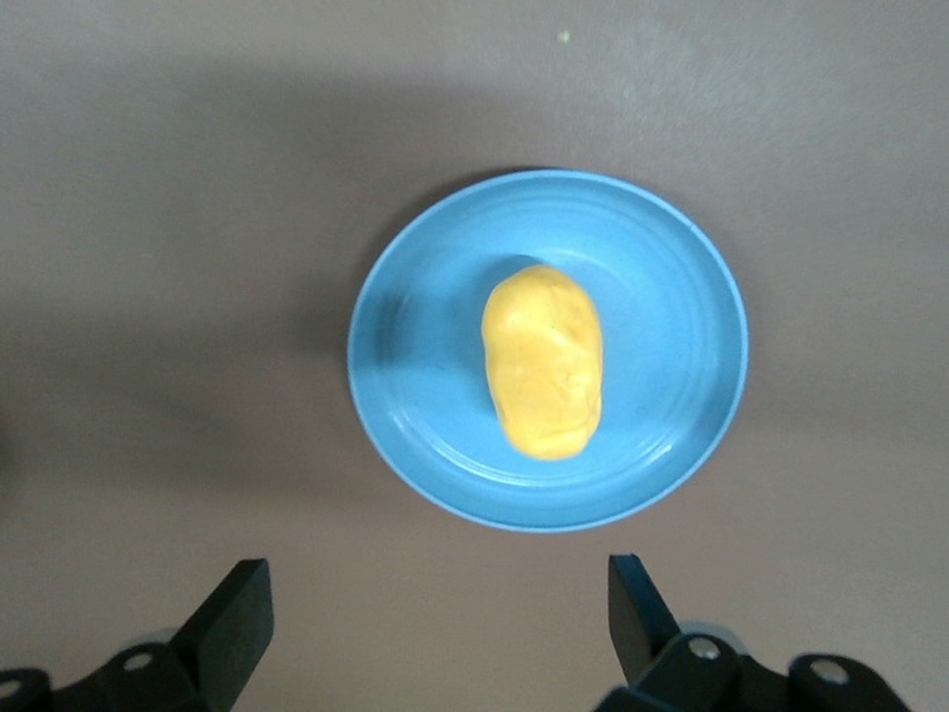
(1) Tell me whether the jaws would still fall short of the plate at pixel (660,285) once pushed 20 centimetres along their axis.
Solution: No
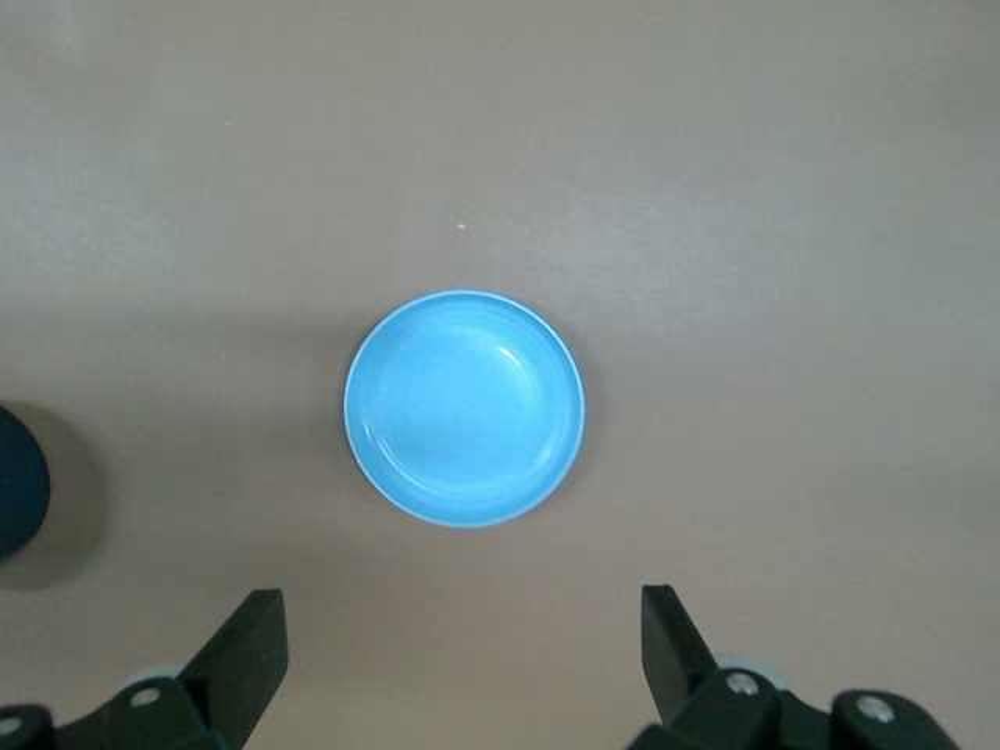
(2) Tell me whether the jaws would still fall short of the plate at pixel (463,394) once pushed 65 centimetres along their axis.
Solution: No
